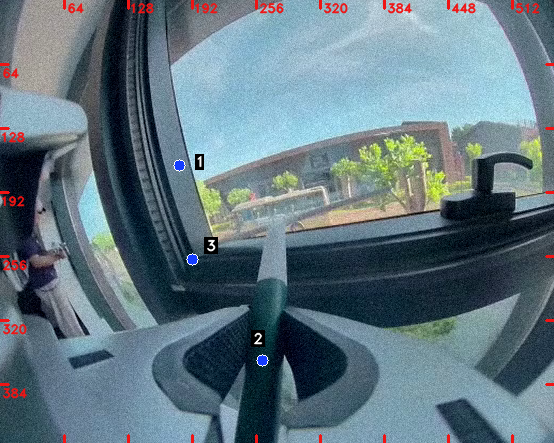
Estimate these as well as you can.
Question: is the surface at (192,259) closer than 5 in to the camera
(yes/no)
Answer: No

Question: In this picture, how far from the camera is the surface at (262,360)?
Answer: 3.0 in

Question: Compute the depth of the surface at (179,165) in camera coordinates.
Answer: 8.6 in

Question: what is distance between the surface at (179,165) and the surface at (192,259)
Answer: 5.7 in

